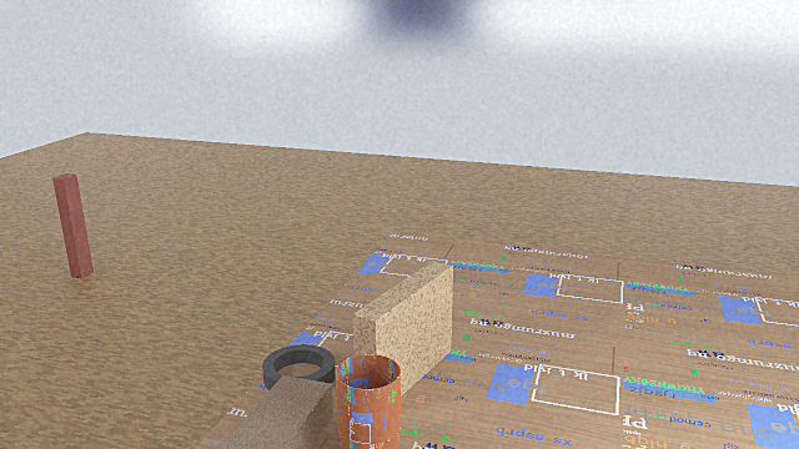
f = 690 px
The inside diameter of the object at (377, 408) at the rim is 3 in.
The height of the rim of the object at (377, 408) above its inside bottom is 5 in.
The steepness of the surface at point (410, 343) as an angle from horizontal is 90 deg.
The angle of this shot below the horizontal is 20 deg.
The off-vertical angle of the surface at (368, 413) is 1 deg.
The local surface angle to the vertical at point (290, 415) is 90 deg.
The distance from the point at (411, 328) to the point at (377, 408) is 8 in.
